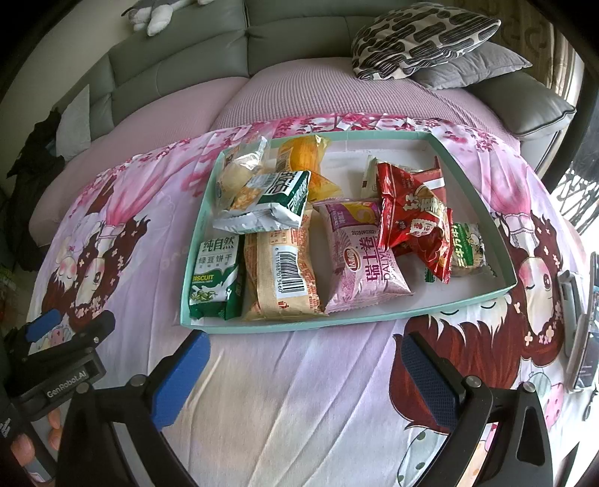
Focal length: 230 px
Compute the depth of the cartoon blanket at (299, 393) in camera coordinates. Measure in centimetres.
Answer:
~15.4 cm
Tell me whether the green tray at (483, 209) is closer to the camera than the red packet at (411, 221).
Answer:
no
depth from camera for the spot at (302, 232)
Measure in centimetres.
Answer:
~18.7 cm
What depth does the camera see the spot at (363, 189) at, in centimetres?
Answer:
~22.4 cm
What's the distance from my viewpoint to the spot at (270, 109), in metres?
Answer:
~0.380 m
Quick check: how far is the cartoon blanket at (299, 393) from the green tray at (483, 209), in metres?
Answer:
~0.246 m
